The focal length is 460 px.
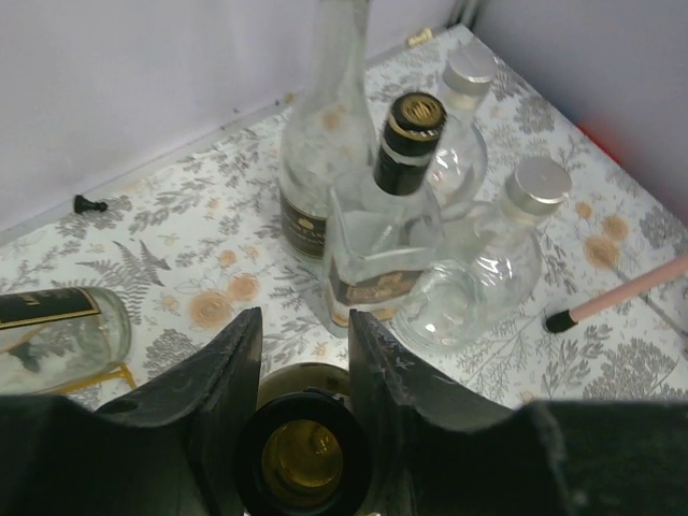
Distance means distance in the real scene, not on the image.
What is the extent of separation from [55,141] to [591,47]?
2.011 ft

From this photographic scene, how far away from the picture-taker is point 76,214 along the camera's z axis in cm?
48.9

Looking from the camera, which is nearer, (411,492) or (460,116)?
(411,492)

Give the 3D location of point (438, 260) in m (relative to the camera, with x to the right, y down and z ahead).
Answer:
(0.069, 0.002, 0.348)

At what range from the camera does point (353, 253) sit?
0.960 feet

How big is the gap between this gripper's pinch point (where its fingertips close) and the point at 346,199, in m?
0.153

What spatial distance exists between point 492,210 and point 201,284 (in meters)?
0.300

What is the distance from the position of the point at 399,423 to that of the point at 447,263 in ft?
0.902

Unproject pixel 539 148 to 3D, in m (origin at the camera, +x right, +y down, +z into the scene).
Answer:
(0.239, -0.134, 0.582)

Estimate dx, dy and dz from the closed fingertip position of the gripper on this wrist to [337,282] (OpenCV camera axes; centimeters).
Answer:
(0.5, -0.3, 19.1)

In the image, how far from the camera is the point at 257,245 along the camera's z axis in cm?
49.2

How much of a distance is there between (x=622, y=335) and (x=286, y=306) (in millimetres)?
345

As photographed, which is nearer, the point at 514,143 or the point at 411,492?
the point at 411,492

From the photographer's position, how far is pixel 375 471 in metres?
0.100

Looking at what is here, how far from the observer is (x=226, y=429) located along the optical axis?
0.085 meters

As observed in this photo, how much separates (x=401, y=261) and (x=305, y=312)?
7.39 inches

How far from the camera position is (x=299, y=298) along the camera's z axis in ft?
1.546

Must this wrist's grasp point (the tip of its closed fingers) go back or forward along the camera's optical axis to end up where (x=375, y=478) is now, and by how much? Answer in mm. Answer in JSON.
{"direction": "back", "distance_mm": 49}

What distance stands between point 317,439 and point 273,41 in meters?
0.503

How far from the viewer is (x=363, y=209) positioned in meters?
0.282

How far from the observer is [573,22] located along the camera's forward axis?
0.571 meters

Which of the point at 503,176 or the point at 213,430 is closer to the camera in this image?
the point at 213,430

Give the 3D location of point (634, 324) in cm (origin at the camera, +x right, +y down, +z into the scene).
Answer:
(30.1, 6.9, 49.1)

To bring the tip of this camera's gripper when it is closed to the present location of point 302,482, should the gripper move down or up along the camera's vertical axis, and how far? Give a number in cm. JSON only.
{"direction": "down", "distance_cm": 3.0}

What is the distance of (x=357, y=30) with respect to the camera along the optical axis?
261 millimetres

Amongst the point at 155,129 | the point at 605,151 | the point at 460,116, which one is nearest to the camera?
the point at 460,116

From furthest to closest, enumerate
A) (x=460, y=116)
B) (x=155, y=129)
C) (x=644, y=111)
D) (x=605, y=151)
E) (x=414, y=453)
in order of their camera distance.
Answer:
(x=605, y=151)
(x=644, y=111)
(x=155, y=129)
(x=460, y=116)
(x=414, y=453)
